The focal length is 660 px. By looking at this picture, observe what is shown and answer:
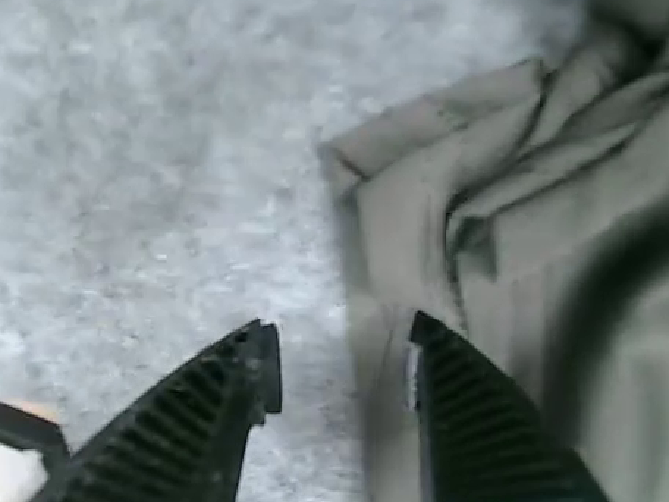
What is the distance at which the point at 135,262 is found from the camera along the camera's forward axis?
0.132m

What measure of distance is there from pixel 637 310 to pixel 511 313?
0.022m

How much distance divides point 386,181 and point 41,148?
6.3 centimetres

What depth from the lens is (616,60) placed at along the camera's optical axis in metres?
0.105

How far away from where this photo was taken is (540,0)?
103 mm

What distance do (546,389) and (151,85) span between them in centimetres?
9.7

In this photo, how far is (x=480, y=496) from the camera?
0.085 m

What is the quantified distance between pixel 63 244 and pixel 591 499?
4.03 inches

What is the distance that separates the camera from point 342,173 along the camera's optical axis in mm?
119

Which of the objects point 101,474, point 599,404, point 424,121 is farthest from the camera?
point 599,404

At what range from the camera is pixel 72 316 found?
140 millimetres

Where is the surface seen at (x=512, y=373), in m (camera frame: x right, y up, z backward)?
(0.037, -0.025, -0.138)

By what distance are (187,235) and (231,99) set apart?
1.15 inches

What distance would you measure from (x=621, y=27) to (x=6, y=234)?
11.5 centimetres

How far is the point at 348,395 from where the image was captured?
5.75 inches

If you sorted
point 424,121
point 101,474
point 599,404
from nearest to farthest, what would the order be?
point 101,474
point 424,121
point 599,404

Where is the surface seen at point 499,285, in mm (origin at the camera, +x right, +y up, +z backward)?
(31, -6, -125)

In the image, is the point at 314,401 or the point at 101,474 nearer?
the point at 101,474

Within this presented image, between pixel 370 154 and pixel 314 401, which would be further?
pixel 314 401

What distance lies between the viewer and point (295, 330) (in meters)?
0.138

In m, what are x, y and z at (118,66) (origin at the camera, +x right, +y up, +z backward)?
(-0.036, 0.031, -0.112)

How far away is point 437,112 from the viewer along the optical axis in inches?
4.41
